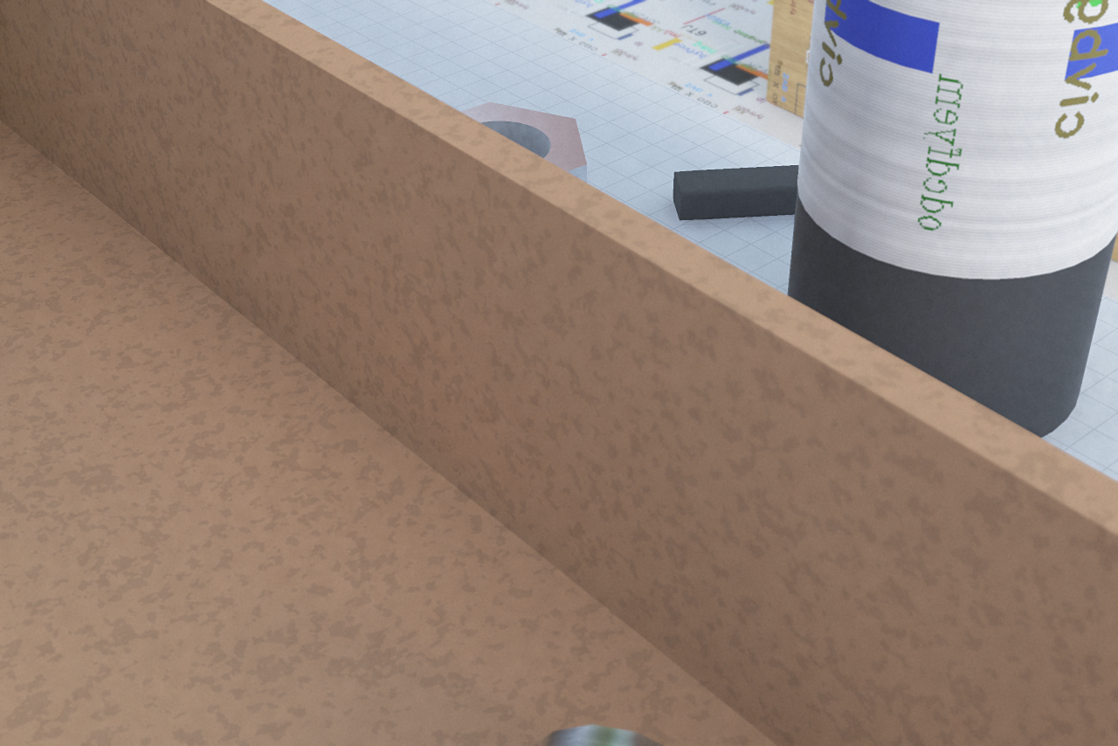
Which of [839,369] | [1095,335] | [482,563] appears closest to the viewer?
[839,369]

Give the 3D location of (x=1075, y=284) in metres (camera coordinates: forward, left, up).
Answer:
(0.284, -0.093, 0.016)

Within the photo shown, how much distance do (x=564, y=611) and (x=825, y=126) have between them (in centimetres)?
9.7

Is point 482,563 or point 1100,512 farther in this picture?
point 482,563

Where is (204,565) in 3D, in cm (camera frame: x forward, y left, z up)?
(27.3, 6.1, -3.3)

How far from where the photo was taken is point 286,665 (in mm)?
254

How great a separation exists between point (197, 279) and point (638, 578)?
0.466 feet

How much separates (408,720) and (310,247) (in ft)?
0.316

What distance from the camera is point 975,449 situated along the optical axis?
0.183 metres

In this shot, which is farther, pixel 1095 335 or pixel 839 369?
pixel 1095 335

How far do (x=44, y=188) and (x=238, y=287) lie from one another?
79mm

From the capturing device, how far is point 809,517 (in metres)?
0.212

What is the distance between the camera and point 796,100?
2.012 m

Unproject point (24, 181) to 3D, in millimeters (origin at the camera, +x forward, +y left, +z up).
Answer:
(383, 129, 46)

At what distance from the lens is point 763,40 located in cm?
221.3

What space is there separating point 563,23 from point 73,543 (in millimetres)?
2060

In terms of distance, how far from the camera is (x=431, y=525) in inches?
11.07

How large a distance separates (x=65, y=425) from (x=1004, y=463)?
0.629 ft

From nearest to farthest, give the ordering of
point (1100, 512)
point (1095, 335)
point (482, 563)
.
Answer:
point (1100, 512) < point (482, 563) < point (1095, 335)

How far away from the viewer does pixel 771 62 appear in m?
2.019

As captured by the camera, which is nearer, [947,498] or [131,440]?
[947,498]

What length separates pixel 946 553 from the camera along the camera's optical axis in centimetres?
19.4

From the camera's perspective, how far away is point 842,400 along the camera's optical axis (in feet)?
0.647
